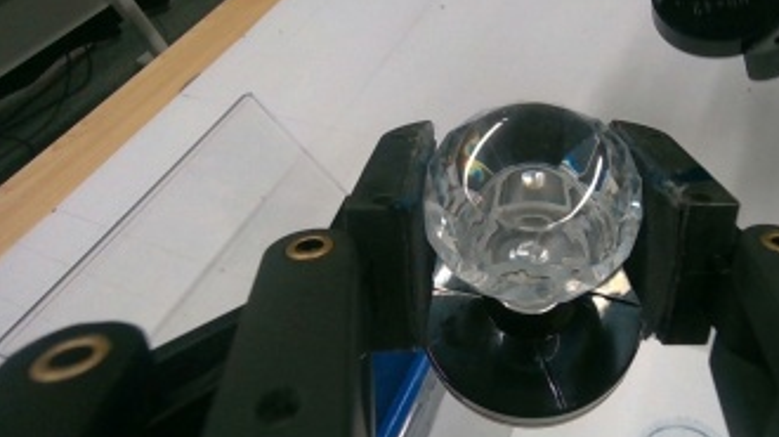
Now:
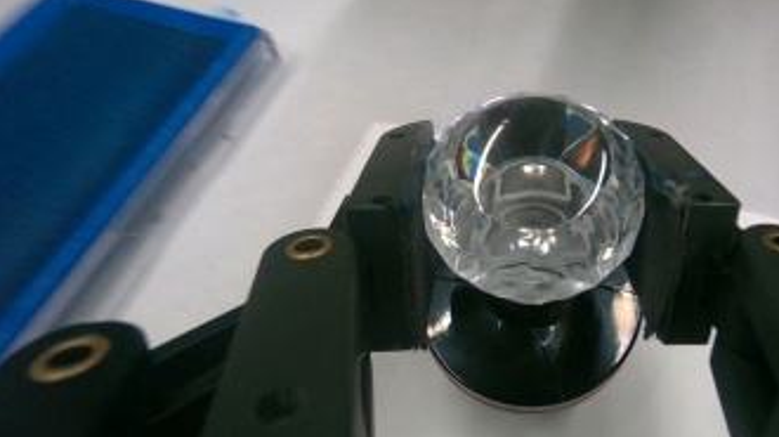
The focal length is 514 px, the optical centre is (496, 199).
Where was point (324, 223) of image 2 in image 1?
hidden
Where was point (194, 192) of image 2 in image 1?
hidden
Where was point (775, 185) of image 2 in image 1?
out of view
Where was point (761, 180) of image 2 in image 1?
out of view
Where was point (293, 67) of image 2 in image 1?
hidden
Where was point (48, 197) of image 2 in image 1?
[375, 373]
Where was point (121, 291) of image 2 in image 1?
out of view
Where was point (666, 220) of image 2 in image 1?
on the gripper
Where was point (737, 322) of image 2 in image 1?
on the gripper
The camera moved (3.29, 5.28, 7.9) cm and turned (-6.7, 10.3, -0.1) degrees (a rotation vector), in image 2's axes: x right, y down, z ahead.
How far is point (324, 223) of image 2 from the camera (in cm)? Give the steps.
Same point in image 1: hidden, so can't triangulate
Depth ≈ 16.2 cm
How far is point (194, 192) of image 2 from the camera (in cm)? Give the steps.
Same point in image 1: hidden, so can't triangulate
Depth ≈ 16.5 cm
